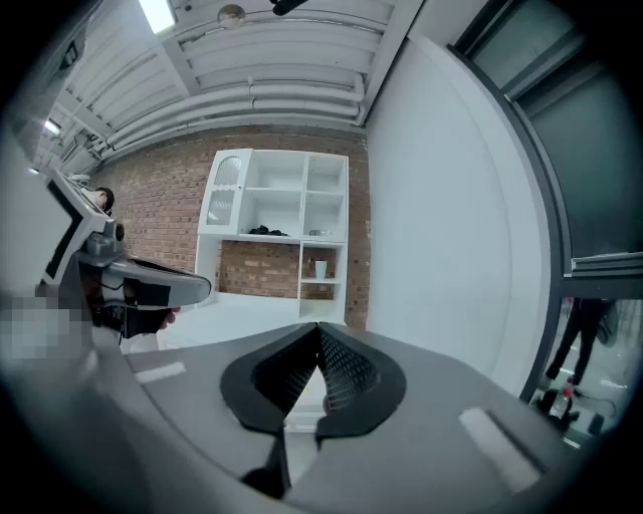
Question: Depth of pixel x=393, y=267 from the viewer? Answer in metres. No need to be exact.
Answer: Estimated at 0.96 m.

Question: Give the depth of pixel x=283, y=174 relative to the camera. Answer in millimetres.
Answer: Around 1191 mm.

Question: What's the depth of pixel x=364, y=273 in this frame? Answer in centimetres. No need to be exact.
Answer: Looks like 130 cm.

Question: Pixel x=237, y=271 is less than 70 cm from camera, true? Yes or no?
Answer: no

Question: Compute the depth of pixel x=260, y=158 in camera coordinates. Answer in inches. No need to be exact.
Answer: It's 40 in away.

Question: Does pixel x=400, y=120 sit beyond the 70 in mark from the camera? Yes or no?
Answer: no

